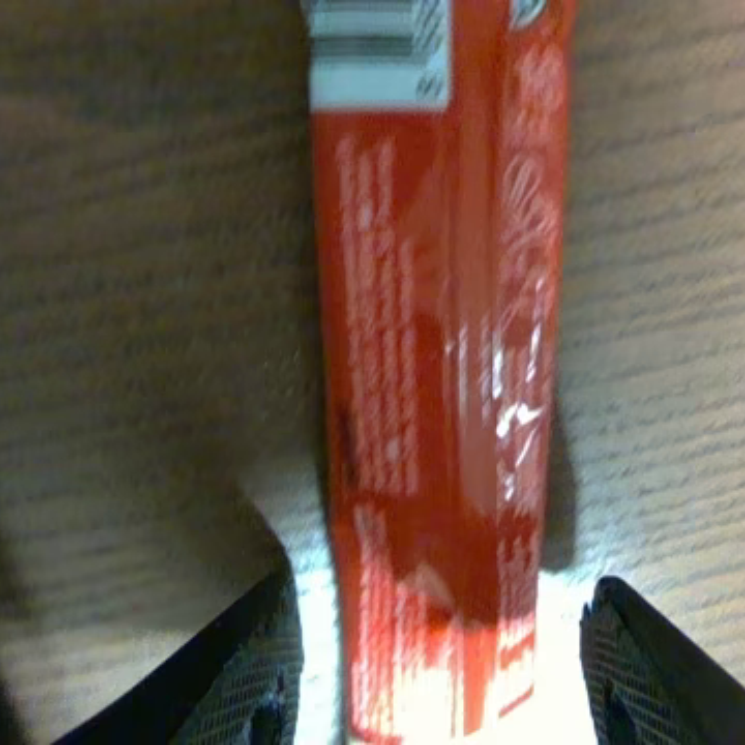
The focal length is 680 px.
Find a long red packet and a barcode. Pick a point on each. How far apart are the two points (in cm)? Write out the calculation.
Long red packet: at (437, 71), depth ≈ 6.6 cm
Barcode: at (381, 40), depth ≈ 6.5 cm
Offset across the image ≈ 0.6 cm
Depth offset = 6.6 − 6.5 = 0.1 cm
Total distance = √(offset across the image² + depth offset²) = √(0.6² + 0.1²) = 0.6 cm
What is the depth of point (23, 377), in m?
0.079
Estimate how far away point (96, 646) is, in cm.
9.2
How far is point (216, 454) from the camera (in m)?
0.086
